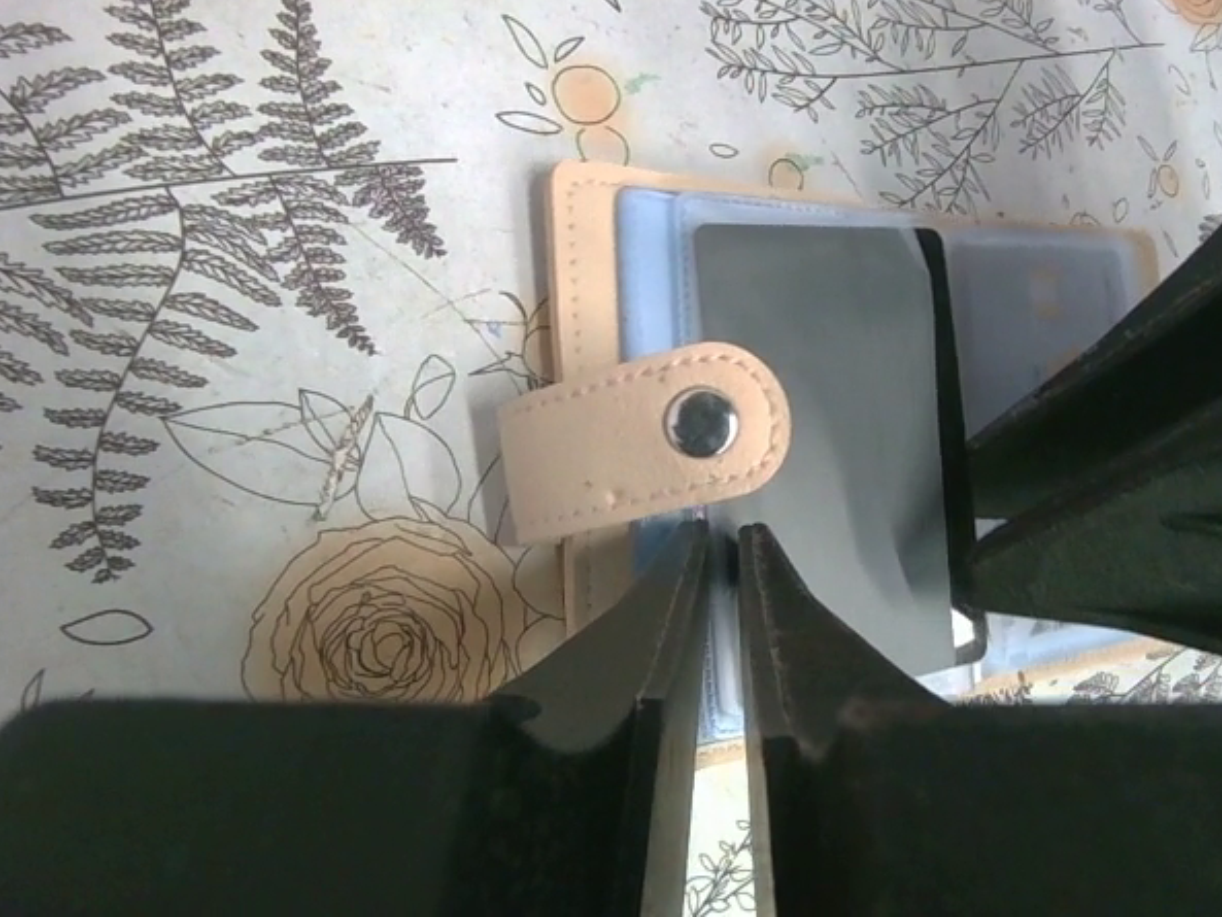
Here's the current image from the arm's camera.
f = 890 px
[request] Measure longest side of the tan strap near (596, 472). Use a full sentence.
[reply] Judging from the image, the tan strap near (596, 472) is about 4.5 centimetres long.
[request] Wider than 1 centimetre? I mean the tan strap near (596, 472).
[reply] Yes.
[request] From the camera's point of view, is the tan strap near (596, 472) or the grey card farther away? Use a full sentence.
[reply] Of the grey card and the tan strap near (596, 472), the one with the larger depth is the grey card.
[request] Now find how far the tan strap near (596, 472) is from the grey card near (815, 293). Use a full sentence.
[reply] The vector from the grey card near (815, 293) to the tan strap near (596, 472) has a length of 5.8 centimetres.
